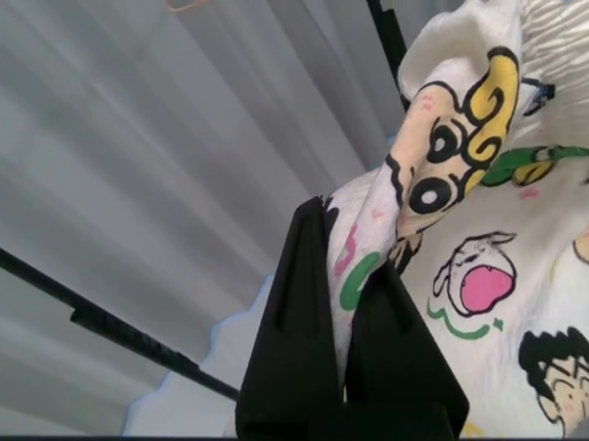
<question>How far back from the lens is point 176,321? Roughly is fine.</question>
<answer>1.4 m</answer>
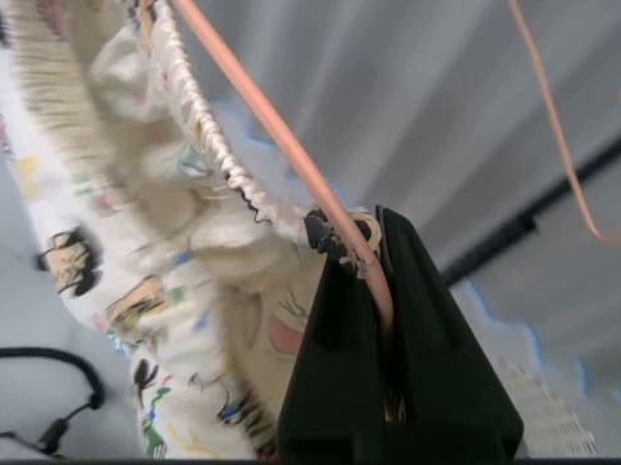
<question>How far back from the lens is point 379,149? Roughly is fine.</question>
<answer>1.3 m</answer>
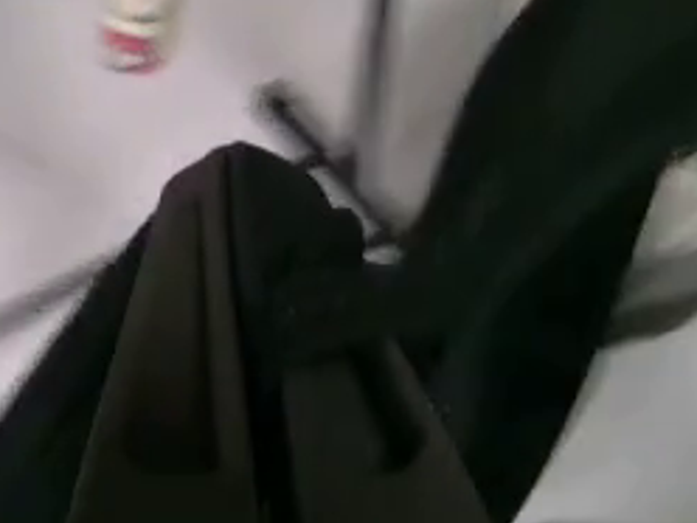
<question>How far back from the lens is point 268,105? Roughly is fine.</question>
<answer>1.2 m</answer>
